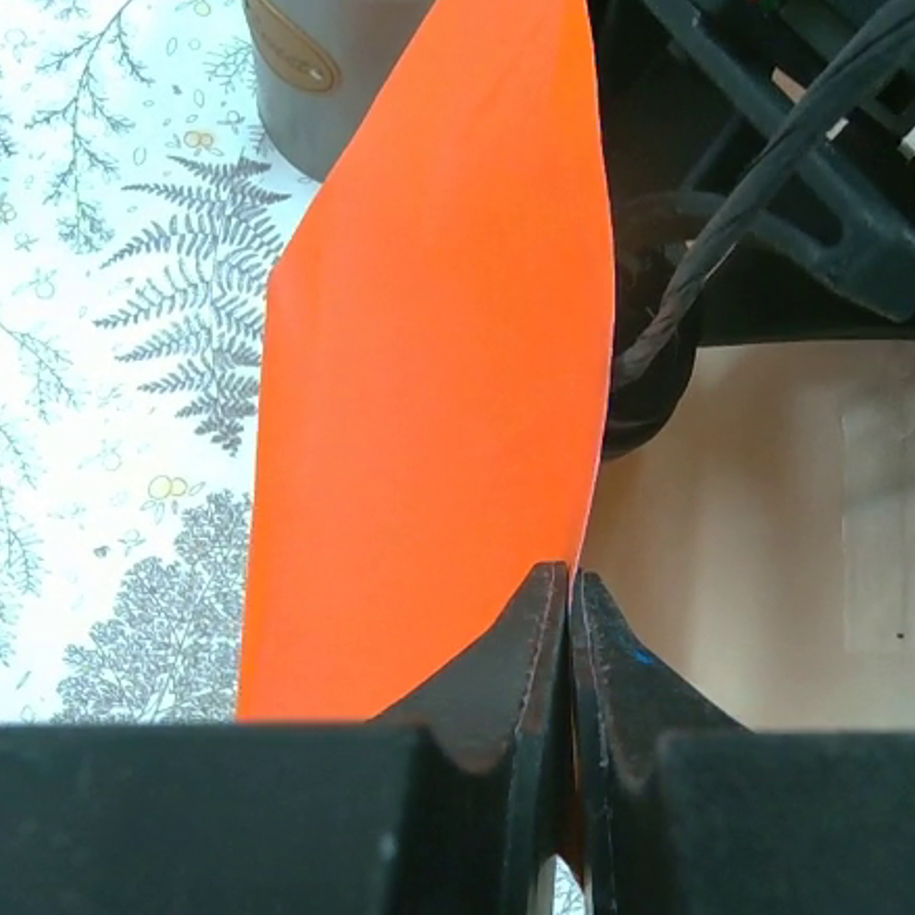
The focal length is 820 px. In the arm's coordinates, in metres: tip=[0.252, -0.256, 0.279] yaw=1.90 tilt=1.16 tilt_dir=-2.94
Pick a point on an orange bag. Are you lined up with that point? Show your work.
Orange bag: at (440, 292)
Where the gripper would land if lowered straight down: (420, 663)
Gap right in the image ≈ -0.024 m (as if seen from straight overhead; perspective puts the point's pixel right of the landing spot)
Gap up in the image ≈ 0.068 m
Image right, in the arm's axes = (cos(yaw), sin(yaw)) = (cos(1.90), sin(1.90)) = (-0.323, 0.946)
Image up, in the arm's axes = (-sin(yaw), cos(yaw)) = (-0.946, -0.323)
Move = gap right × image right + gap up × image up = -0.024 × (-0.323, 0.946) + 0.068 × (-0.946, -0.323) = (-0.057, -0.045) m
Goal = tip + move = (0.252, -0.256) + (-0.057, -0.045) = (0.195, -0.301) m
Distance to move = √((-0.057)² + (-0.045)²) = 0.073 m
Lined up (within 0.02 m)? 0.073 ≥ 0.02, so no
